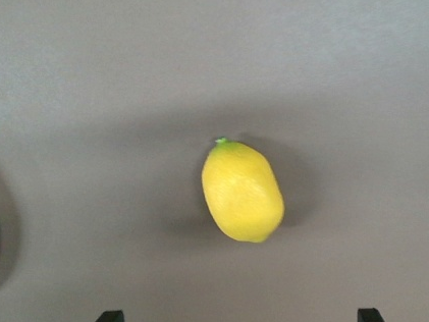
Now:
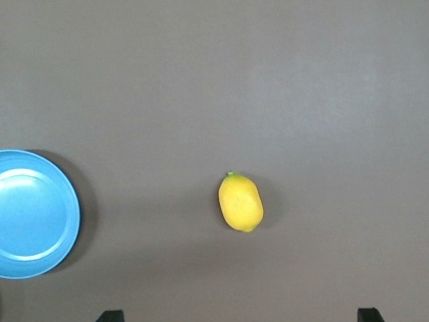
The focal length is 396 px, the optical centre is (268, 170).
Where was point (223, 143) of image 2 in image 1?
[205, 87]
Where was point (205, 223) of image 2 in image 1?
[189, 225]
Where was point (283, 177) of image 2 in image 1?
[316, 142]
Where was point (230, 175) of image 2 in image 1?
[220, 146]
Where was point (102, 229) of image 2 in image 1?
[30, 241]
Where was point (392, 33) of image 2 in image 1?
out of view
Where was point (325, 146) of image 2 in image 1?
[391, 80]
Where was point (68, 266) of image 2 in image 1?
out of view
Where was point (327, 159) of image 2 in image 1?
[395, 105]
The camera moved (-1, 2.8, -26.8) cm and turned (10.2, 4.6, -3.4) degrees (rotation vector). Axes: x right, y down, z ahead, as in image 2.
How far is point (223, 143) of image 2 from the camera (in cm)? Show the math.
Match in image 1: (205, 87)
Lens distortion: small
With the camera's turn undone = (205, 87) rotated by (-10.2, -4.6, 3.4) degrees = (177, 153)
Parallax in x = 177 - 223 = -46 px
Pixels from centre = 177 - 268 = -91 px
Depth = (focal length * move right - pixels from centre * move ahead) / parallax = (396 * (-1) - (-91) * (-26.8)) / (-46) = (-396 - 2438.8) / (-46) = -2834.8 / (-46) = 61.6 cm
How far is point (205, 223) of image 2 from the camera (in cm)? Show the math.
Match in image 1: (189, 225)
Lens distortion: small
With the camera's turn undone = (189, 225) rotated by (-10.2, -4.6, 3.4) degrees = (146, 295)
Parallax in y = 295 - 223 = 72 px
Pixels from centre = 295 - 170 = 125 px
Depth = (focal length * move down - pixels from centre * move ahead) / parallax = (396 * 2.8 - 125 * (-26.8)) / 72 = (1108.8 - (-3350)) / 72 = 4458.8 / 72 = 61.9 cm
